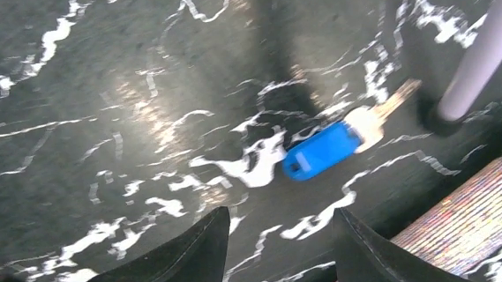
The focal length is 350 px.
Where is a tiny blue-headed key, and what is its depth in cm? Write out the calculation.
Position in the image: (338, 141)
Edges: (286, 173), (354, 132)
Size in the image = sqrt((354 - 286)**2 + (173 - 132)**2) = 79 px
Physical size ~ 4.7 cm
Distance = focal length * physical size / size in the image = 350 * 4.7 / 79 = 20.8 cm
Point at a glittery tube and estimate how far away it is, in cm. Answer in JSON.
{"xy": [498, 203], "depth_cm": 18.6}
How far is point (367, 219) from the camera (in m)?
0.226
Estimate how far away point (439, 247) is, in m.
0.194
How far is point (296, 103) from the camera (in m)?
0.201
